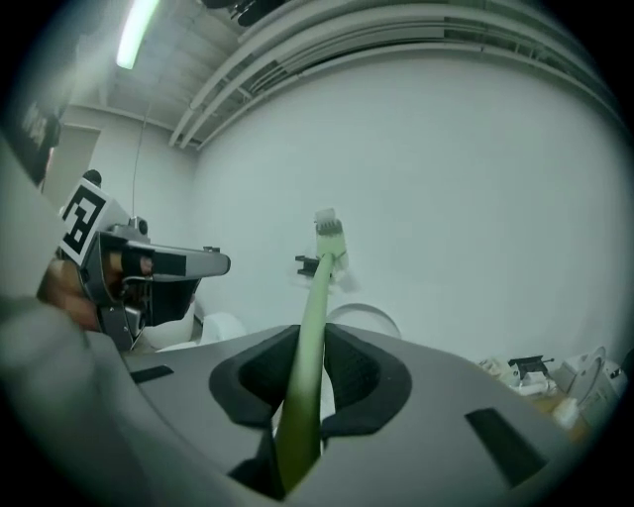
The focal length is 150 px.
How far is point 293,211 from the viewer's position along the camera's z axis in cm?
96.1

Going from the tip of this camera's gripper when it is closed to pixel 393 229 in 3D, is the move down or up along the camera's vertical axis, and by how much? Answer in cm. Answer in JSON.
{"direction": "up", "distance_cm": 15.7}

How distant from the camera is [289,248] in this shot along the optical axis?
3.214ft

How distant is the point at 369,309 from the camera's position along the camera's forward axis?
1.974ft

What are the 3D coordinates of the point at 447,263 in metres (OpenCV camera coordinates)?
(0.623, 0.066, 0.580)

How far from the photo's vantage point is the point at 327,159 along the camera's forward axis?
84.1 centimetres

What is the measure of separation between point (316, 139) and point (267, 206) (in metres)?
0.589

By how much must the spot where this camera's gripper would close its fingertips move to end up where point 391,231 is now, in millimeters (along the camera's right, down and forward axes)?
(382, -147, 592)

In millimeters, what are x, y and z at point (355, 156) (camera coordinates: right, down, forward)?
(220, -533, 762)

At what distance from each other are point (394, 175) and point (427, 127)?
1.178ft

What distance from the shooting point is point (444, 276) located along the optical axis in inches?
23.11

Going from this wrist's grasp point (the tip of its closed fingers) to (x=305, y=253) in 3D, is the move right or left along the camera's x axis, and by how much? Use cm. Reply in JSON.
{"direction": "left", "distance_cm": 6.2}

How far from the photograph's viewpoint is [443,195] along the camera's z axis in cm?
57.0

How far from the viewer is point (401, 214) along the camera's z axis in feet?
2.206

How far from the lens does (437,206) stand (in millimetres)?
589

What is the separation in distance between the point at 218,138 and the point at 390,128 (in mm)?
2139

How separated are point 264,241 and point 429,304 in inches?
43.85

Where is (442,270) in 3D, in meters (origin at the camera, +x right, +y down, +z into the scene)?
(0.603, 0.100, 0.591)

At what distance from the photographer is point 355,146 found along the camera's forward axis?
0.755 meters

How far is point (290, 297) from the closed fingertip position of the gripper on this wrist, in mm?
940

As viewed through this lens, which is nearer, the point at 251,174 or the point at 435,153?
the point at 435,153

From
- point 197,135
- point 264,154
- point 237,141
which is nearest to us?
point 264,154

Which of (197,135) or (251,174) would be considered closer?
(251,174)

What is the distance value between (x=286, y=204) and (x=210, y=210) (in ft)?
4.026

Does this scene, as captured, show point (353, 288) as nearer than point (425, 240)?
No

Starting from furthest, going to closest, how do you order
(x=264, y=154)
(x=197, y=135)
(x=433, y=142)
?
1. (x=197, y=135)
2. (x=264, y=154)
3. (x=433, y=142)

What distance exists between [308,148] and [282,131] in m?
0.350
